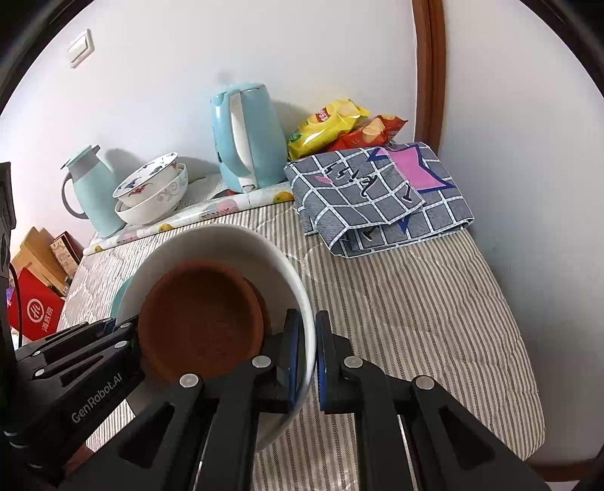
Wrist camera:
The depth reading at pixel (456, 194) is 0.306 m.
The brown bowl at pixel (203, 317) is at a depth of 0.121 m.
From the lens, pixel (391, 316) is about 0.256 m away.
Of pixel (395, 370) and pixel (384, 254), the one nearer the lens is pixel (395, 370).
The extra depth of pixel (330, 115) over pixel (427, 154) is 0.055 m.
